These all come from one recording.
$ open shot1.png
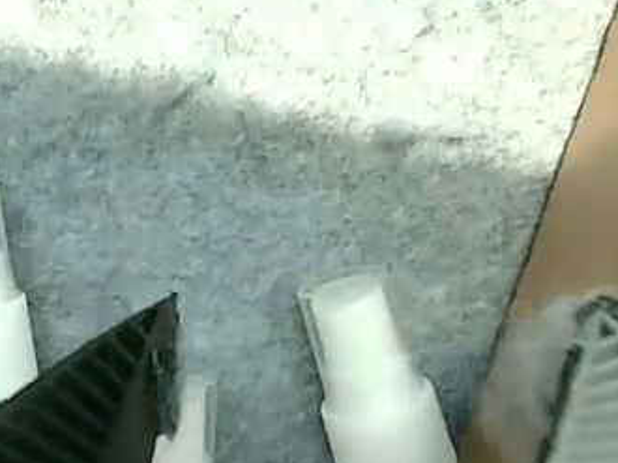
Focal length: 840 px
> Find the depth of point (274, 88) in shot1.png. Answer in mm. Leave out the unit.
162
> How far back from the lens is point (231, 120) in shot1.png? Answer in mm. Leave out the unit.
162
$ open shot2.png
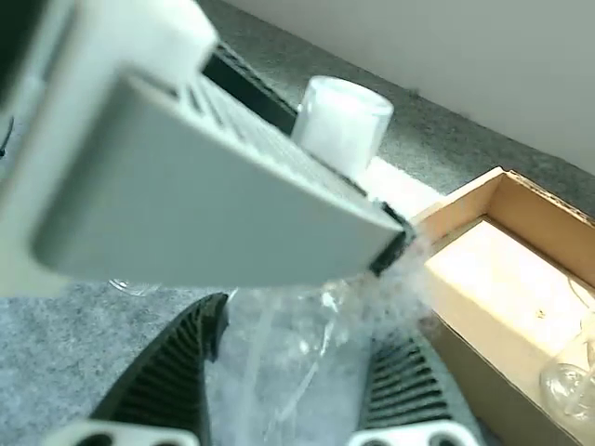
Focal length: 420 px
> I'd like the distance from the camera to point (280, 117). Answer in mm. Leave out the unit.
107
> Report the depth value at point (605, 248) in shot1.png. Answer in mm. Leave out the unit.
148
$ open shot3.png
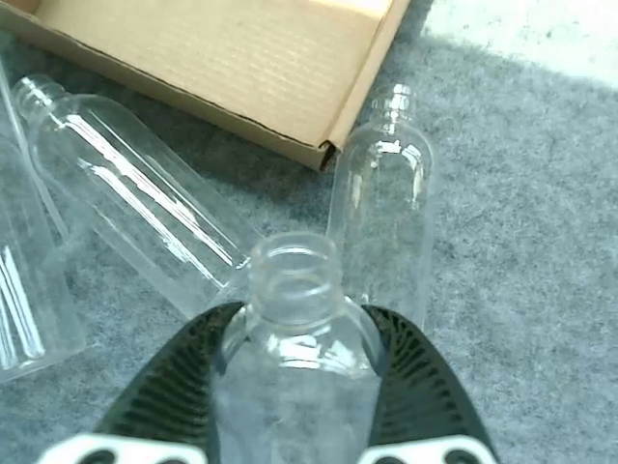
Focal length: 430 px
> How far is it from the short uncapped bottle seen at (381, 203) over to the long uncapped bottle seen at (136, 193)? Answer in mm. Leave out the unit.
107
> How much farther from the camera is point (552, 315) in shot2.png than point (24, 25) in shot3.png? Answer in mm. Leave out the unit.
101
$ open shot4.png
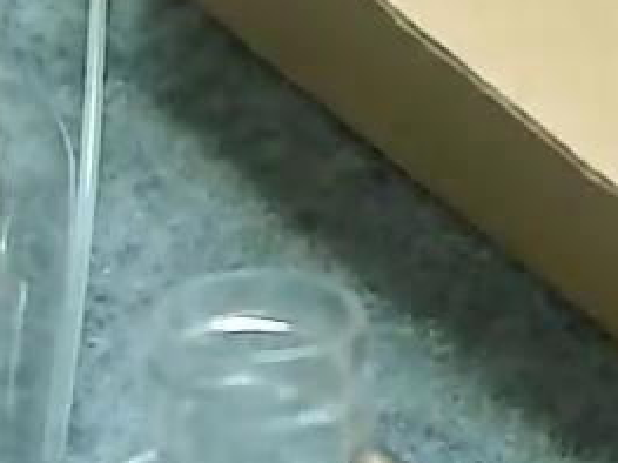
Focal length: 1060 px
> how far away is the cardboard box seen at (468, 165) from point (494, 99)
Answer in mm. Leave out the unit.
19
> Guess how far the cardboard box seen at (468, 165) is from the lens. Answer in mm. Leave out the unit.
177
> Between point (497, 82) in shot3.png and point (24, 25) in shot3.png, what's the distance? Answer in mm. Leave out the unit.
201
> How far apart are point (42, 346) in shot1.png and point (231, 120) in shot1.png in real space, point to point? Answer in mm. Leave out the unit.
58
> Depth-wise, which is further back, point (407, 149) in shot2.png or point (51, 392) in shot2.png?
point (407, 149) in shot2.png
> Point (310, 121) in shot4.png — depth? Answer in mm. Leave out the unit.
202
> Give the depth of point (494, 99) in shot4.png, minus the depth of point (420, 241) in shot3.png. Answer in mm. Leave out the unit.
-35
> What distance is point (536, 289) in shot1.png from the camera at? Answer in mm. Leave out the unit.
166
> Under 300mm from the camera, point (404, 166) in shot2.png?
nope
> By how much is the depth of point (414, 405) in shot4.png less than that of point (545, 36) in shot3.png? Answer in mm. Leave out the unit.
28
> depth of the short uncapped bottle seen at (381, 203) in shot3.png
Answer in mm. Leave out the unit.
195
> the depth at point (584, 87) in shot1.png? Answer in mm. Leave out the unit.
170
